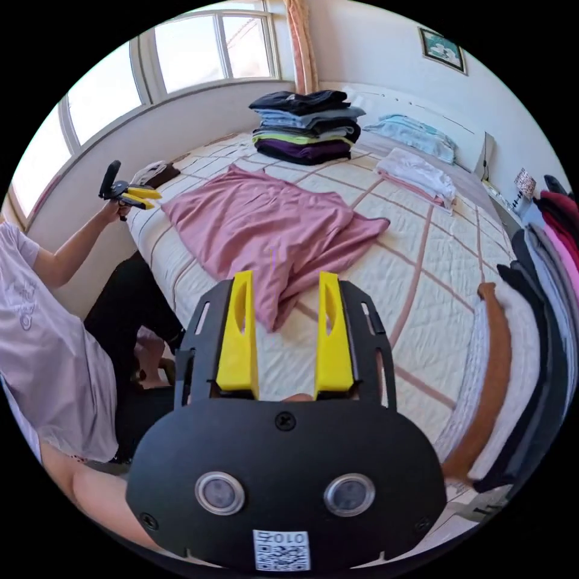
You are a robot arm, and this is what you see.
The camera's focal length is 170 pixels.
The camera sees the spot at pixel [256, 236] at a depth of 29 cm.
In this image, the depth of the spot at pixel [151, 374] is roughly 45 cm.
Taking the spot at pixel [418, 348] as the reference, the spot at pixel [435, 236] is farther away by 10 cm.
